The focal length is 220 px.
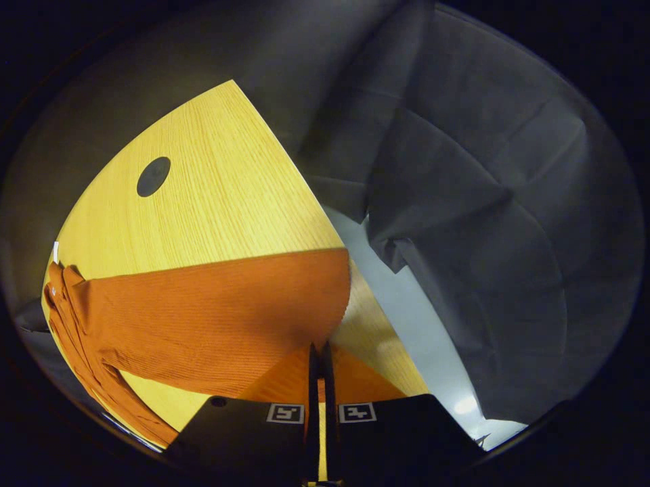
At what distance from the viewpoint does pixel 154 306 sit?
14.5cm

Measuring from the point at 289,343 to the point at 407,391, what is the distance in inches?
3.97

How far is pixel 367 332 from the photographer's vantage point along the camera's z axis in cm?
13.4

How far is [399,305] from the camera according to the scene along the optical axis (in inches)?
33.27

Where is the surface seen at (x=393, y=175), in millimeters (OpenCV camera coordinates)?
(180, -204, 531)

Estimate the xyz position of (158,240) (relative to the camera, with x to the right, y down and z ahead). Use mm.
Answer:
(-154, -4, 159)

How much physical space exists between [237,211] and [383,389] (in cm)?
16.3

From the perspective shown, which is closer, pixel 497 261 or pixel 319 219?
pixel 319 219

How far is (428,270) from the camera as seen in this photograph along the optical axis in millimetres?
724

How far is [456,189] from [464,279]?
0.344 meters

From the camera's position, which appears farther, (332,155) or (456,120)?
(332,155)

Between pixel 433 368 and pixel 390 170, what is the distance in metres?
0.935

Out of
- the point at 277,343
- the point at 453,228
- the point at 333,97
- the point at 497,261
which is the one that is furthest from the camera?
the point at 453,228

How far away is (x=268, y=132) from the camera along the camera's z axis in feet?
0.562

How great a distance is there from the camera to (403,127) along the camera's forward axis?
38.0 centimetres

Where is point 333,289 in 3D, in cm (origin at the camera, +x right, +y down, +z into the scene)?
(0.6, 3.5, 14.2)

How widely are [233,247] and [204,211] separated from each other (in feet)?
0.155

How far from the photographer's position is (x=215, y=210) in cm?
15.8

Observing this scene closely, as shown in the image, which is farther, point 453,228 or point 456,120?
point 453,228

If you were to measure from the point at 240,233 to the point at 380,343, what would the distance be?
0.134m

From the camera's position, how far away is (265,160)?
0.164 meters

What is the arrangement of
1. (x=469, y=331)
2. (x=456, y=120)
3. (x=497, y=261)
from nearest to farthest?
(x=456, y=120), (x=497, y=261), (x=469, y=331)

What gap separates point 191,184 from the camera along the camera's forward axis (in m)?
0.166
